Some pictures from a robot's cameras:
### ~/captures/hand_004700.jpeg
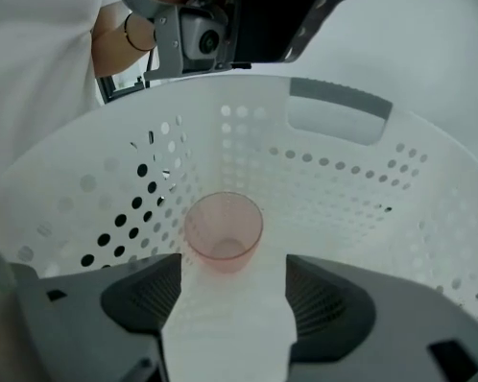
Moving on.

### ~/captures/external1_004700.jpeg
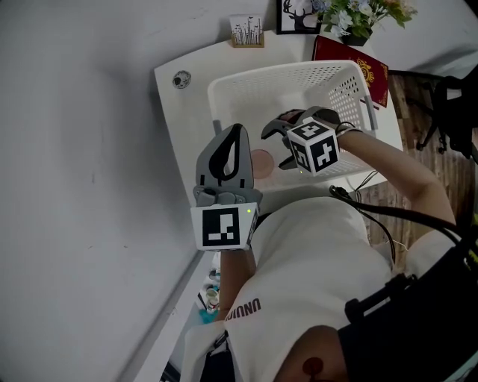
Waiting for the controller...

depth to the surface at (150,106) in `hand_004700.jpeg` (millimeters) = 75
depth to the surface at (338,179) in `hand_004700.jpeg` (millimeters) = 123
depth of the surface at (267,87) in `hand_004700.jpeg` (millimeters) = 96
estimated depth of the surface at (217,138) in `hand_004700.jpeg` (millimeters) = 139
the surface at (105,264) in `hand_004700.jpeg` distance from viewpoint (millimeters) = 67
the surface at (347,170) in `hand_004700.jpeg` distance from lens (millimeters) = 115
